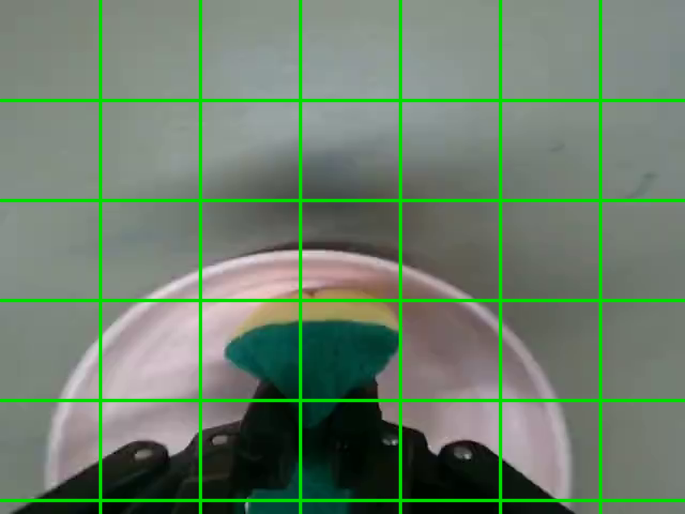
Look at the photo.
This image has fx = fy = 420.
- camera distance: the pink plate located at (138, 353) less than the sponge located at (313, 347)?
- No.
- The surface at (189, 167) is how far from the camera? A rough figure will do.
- 16 cm.
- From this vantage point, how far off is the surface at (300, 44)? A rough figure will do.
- 15 cm.
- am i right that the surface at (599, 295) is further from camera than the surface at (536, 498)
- Yes.
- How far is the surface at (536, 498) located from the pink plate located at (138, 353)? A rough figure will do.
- 14 cm.
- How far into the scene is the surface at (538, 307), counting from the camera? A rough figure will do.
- 17 cm.
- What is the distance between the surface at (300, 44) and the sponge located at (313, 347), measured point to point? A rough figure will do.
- 11 cm.
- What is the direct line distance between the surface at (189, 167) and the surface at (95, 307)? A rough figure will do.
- 7 cm.
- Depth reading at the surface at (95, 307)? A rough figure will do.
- 17 cm.
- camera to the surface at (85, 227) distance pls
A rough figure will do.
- 16 cm.
